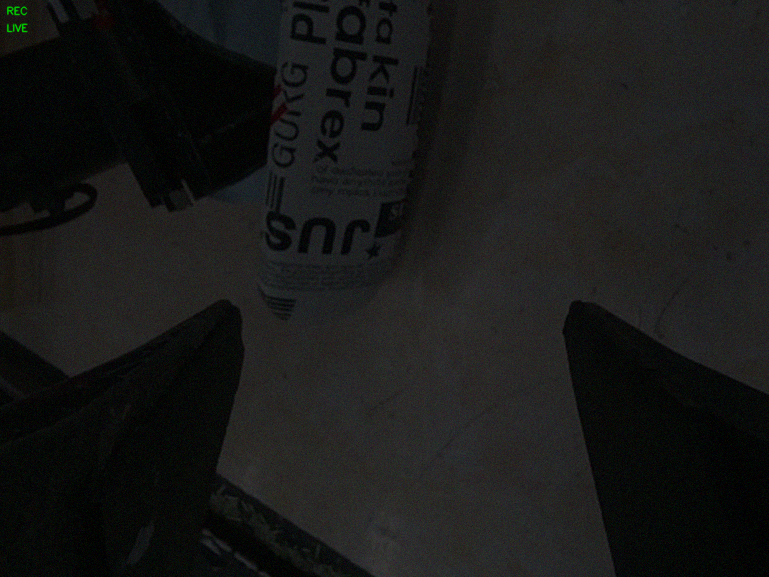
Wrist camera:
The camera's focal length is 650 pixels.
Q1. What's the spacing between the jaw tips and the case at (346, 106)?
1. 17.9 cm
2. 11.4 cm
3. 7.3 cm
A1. 2.

